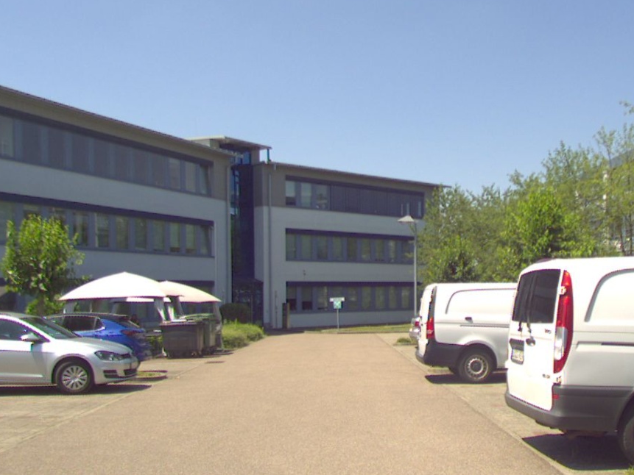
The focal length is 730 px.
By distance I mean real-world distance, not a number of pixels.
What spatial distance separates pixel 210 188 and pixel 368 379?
27693mm

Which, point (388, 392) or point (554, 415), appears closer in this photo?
point (554, 415)

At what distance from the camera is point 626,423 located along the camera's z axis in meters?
5.99

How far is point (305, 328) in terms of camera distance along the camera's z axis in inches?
1819

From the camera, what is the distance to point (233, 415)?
1044 cm

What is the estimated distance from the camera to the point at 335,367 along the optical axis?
747 inches

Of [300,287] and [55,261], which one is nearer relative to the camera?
[55,261]

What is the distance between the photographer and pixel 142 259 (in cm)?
3634

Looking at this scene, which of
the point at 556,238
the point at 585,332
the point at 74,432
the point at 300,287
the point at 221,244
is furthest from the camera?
the point at 300,287

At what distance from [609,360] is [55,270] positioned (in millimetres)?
12636

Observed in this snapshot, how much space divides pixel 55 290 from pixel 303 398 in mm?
6712

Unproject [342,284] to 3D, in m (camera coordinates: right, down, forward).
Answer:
(1.74, 3.06, 48.14)

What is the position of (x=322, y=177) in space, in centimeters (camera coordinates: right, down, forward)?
(47, -368, 4770)

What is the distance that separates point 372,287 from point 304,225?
272 inches

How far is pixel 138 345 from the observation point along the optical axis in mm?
17584

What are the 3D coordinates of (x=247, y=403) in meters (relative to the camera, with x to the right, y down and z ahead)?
(-1.10, 2.60, 11.84)

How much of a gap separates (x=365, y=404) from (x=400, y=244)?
41.2 metres

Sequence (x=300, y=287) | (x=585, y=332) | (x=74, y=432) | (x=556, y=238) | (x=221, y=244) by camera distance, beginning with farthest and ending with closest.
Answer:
1. (x=300, y=287)
2. (x=221, y=244)
3. (x=556, y=238)
4. (x=74, y=432)
5. (x=585, y=332)

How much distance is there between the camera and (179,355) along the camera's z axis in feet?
74.5

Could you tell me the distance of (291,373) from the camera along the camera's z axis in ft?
57.2

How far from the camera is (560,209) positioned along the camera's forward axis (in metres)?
16.0

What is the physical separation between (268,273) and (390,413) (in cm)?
3490

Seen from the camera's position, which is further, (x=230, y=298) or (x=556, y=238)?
(x=230, y=298)
